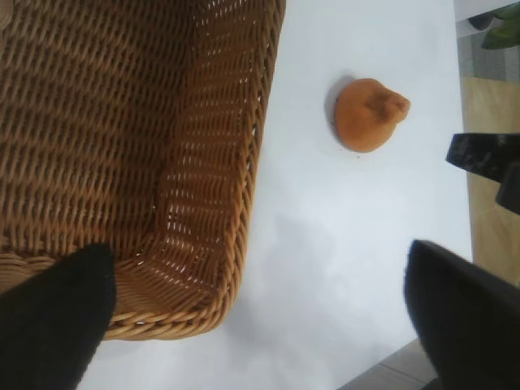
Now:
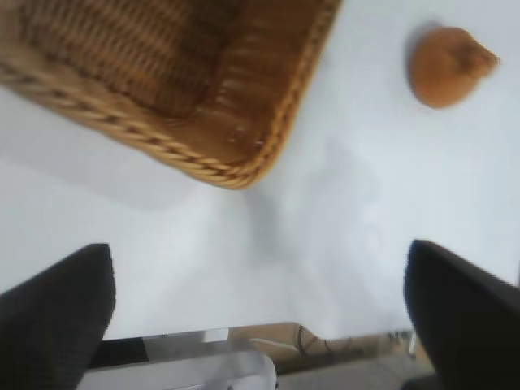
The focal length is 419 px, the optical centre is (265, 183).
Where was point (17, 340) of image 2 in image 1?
on the gripper
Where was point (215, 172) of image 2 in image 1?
[184, 325]
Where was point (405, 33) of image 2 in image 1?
[323, 95]
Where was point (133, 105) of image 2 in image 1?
hidden
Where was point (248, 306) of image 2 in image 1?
out of view
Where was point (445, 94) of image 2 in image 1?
[372, 141]
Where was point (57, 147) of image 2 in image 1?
hidden
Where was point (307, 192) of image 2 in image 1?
[271, 270]
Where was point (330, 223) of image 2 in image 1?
[299, 289]
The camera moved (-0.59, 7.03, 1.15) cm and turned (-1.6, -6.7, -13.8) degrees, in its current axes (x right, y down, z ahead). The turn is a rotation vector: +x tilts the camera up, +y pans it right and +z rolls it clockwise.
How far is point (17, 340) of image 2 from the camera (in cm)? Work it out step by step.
In image 1: it moves with the camera, so can't triangulate
Estimated depth ≈ 7.8 cm
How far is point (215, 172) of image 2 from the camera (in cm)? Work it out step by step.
In image 1: (184, 325)
Lens distortion: small
Corrected for the turn = (184, 325) rotated by (1.6, 6.7, 13.8) degrees = (205, 293)
Disparity in y = 293 - 172 = 121 px
Pixels from centre = 293 - 183 = 110 px
Depth = (focal length * move down - pixels from centre * move ahead) / disparity = (419 * 7.03 - 110 * 1.15) / 121 = (2945.57 - 126.5) / 121 = 2819.07 / 121 = 23.3 cm
